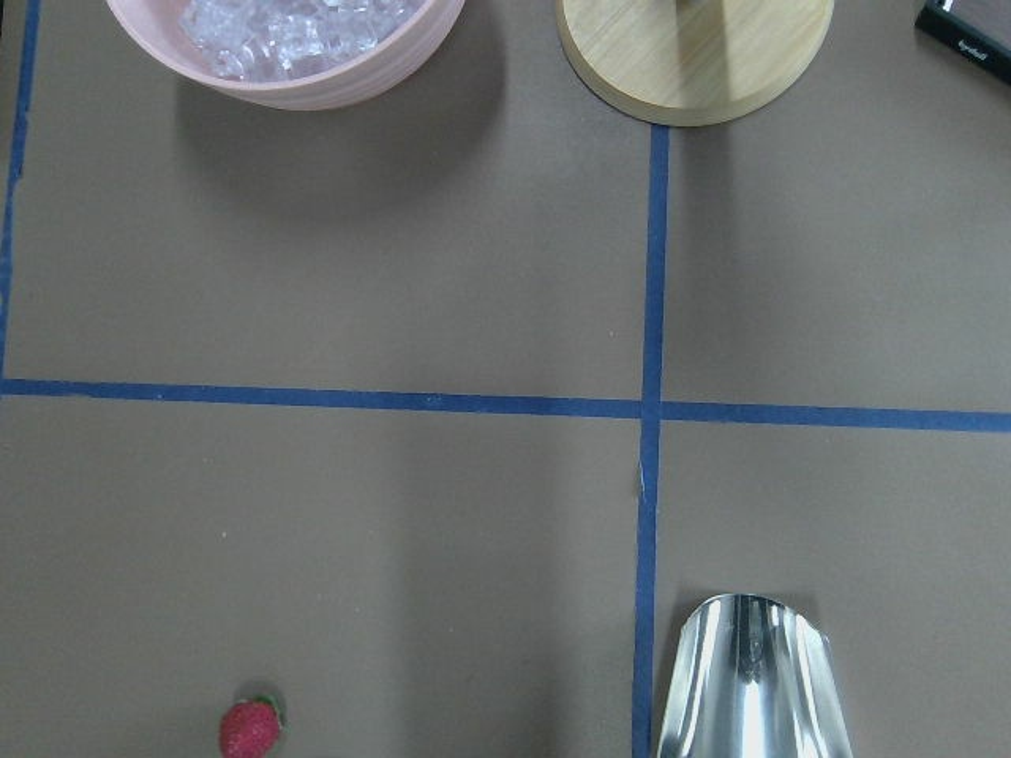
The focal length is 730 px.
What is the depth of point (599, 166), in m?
0.41
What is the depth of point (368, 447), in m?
0.41
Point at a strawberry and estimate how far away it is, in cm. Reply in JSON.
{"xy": [250, 725], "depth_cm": 38.7}
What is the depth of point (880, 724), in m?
0.37
